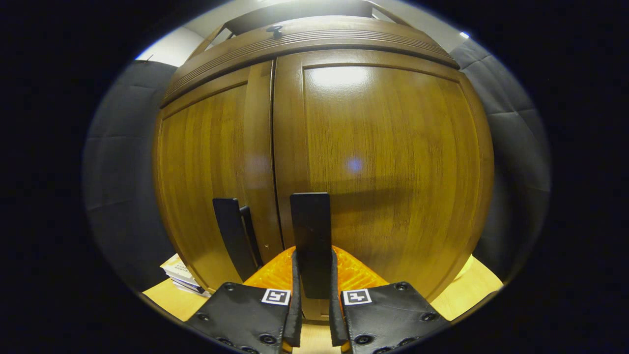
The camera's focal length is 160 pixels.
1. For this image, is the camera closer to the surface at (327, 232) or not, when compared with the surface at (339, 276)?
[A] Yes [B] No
B
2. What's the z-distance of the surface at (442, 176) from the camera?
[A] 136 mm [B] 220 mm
A
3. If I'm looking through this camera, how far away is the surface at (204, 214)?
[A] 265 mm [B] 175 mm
B
